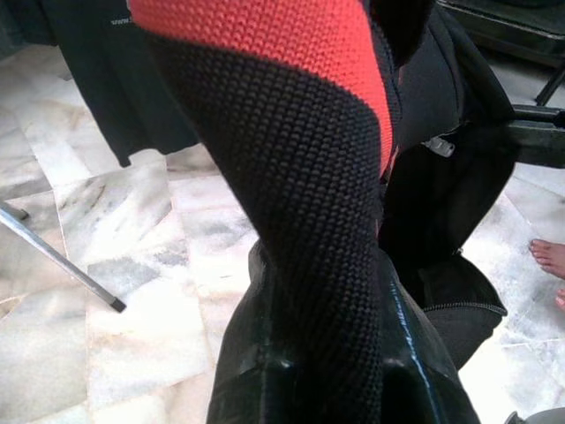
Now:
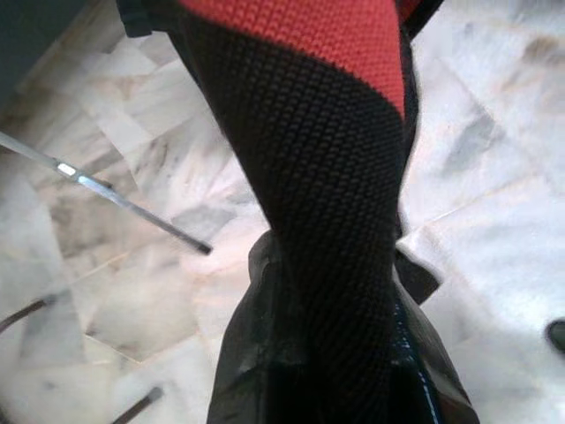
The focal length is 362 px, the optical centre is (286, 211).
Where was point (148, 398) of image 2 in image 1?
out of view
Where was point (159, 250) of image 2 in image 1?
[65, 298]
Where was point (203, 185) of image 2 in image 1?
[133, 236]
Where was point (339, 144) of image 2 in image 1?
on the gripper
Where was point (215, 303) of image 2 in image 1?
[115, 369]
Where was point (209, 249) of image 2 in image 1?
[123, 307]
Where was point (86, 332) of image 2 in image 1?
out of view
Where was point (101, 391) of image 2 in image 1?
out of view
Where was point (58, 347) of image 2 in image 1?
out of view
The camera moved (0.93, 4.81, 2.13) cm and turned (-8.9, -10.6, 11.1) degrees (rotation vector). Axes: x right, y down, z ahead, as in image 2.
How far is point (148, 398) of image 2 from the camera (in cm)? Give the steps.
Same point in image 1: out of view, so can't triangulate
Estimated depth ≈ 83.1 cm
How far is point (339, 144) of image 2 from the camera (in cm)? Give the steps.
Same point in image 1: it moves with the camera, so can't triangulate
Estimated depth ≈ 5.4 cm
